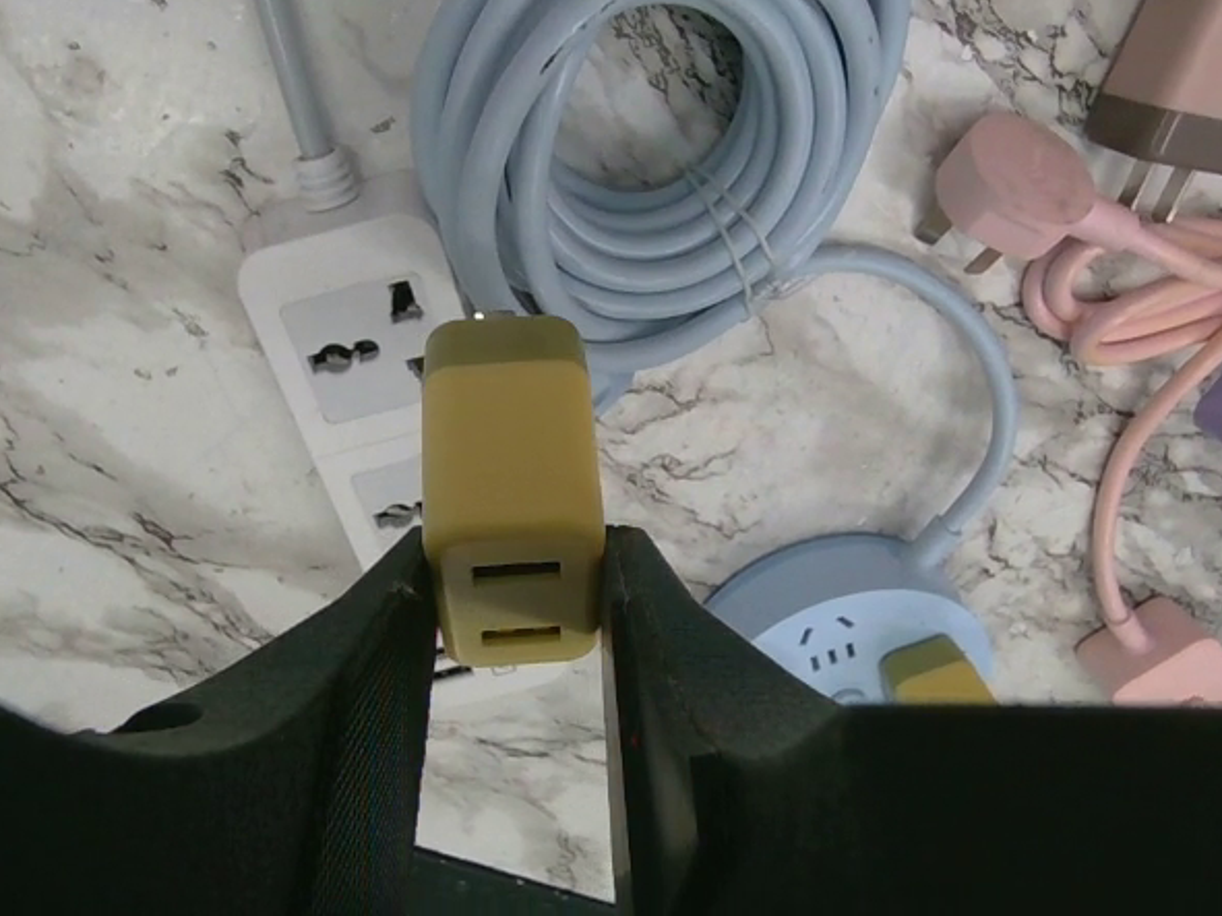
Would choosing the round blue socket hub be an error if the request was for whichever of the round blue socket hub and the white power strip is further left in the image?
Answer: Yes.
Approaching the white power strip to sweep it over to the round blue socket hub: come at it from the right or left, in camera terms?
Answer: Left.
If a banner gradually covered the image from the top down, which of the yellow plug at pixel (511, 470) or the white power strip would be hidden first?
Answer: The white power strip.
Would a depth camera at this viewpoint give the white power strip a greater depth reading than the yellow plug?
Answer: Yes.
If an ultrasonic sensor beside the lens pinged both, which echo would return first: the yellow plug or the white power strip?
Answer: The yellow plug.
